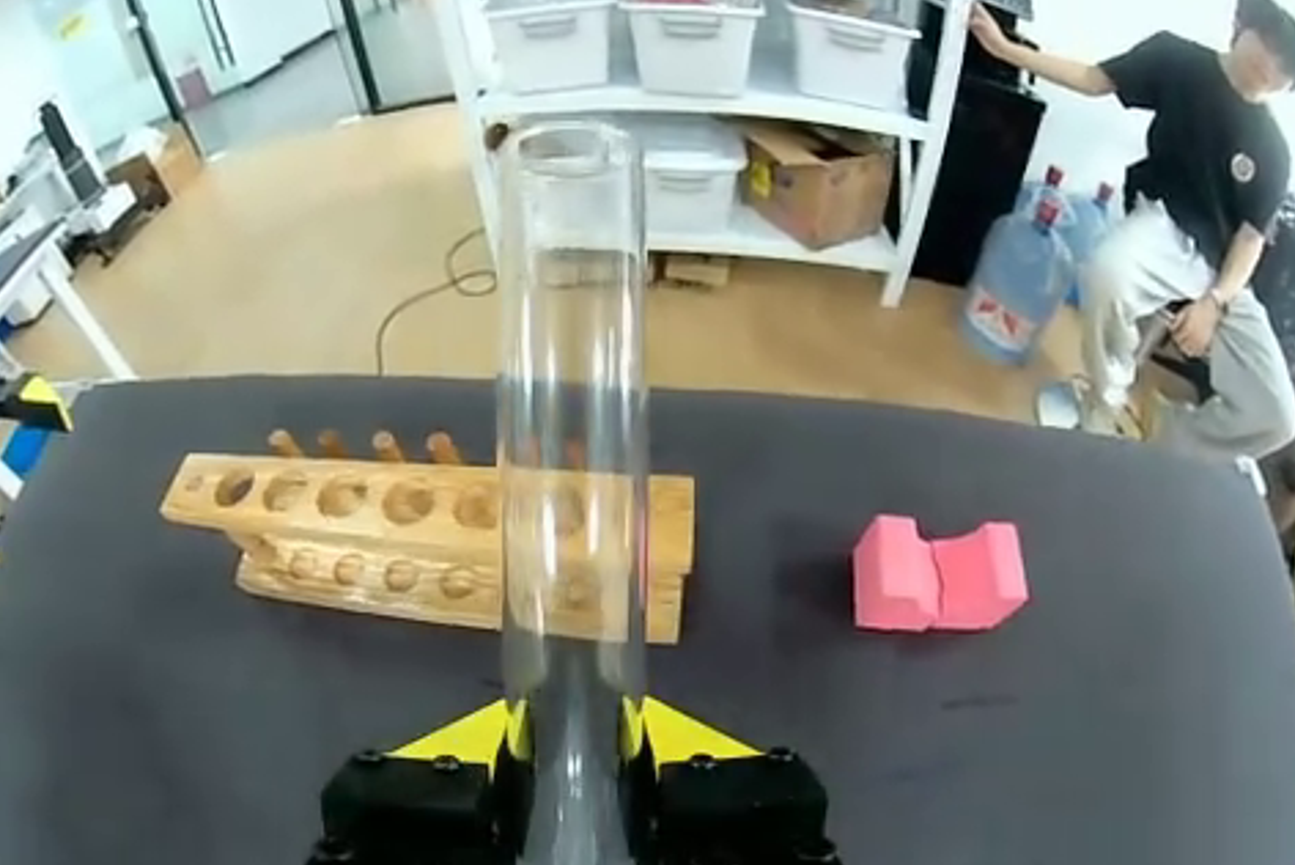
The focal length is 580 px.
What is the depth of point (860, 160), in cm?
115.6
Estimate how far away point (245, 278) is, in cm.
190.2
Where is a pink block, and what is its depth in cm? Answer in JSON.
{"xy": [893, 567], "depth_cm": 23.2}
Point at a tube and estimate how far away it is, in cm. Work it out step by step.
Position in the image: (569, 429)
Edge pixels: (503, 602), (643, 602)
Size in the image = 643 - 503 = 140 px
Physical size: about 2.4 cm
Depth = focal length * physical size / size in the image = 580 * 2.4 / 140 = 9.9 cm
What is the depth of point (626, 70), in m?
1.117
